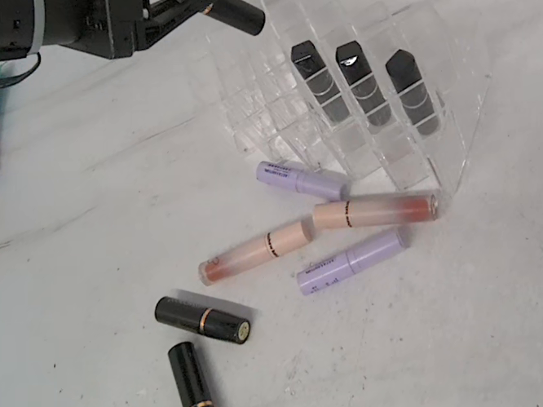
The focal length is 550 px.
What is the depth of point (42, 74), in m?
0.663
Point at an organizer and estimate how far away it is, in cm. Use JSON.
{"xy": [359, 126], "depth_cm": 44.6}
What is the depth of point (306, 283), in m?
0.397
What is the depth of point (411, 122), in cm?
42.2
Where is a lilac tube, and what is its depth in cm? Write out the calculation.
Location: (380, 245)
Edge pixels: (299, 286), (404, 236)
Size in pixels = √((404 - 299)² + (286 - 236)²) = 116 px
Real size ≈ 8.3 cm
Distance = focal length × real size / size in pixels = 550 × 8.3 / 116 = 39.4 cm
